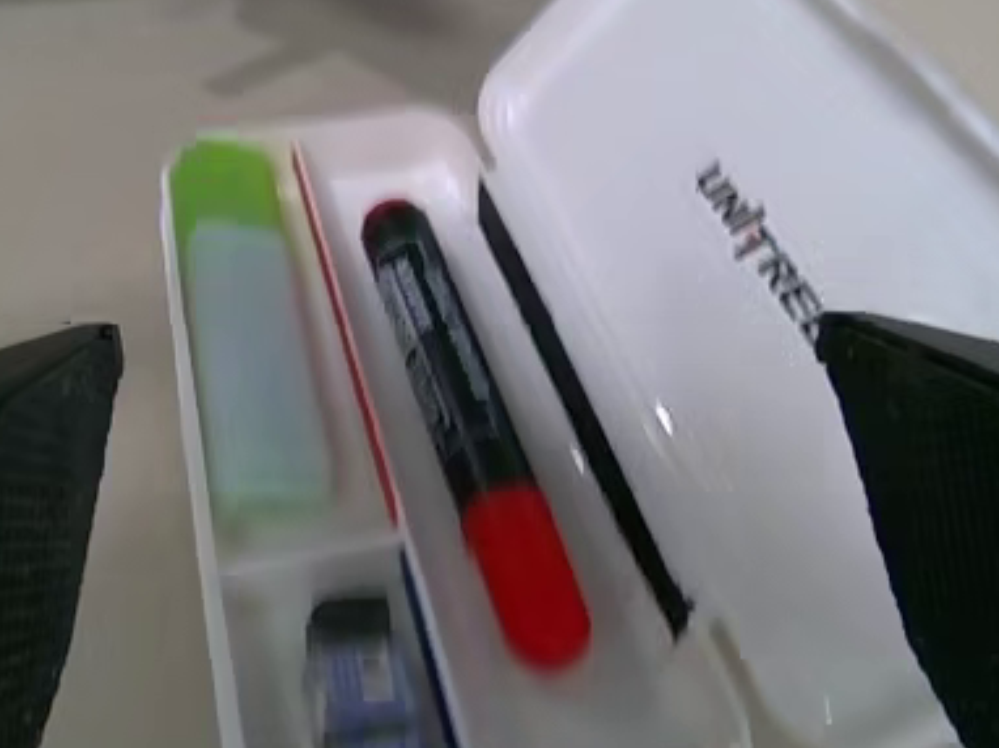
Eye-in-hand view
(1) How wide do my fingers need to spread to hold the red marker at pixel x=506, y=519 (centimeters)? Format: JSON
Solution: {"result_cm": 1.8}
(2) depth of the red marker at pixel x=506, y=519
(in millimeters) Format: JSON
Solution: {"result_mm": 217}
